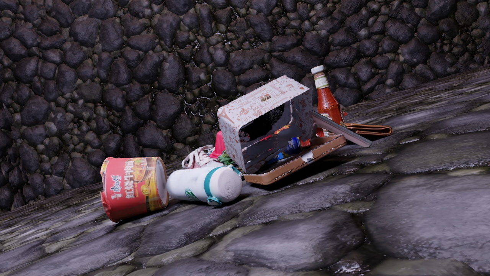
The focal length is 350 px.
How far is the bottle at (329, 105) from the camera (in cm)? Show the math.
Edges: (323, 65), (329, 135)
True size across the view ≈ 18.6 cm
Size in pixels = √((329 - 323)² + (135 - 65)²) = 70 px
Depth = focal length × true size / size in pixels = 350 × 18.6 / 70 = 93.0 cm
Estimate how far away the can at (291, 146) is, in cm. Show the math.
Edges: (277, 154), (301, 146)
True size across the view ≈ 6.4 cm
Size in pixels = √((301 - 277)² + (154 - 146)²) = 25 px
Depth = focal length × true size / size in pixels = 350 × 6.4 / 25 = 89.6 cm
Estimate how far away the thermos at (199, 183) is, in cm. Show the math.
Edges: (166, 189), (242, 184)
True size across the view ≈ 14.4 cm
Size in pixels = √((242 - 166)² + (189 - 184)²) = 76 px
Depth = focal length × true size / size in pixels = 350 × 14.4 / 76 = 66.3 cm
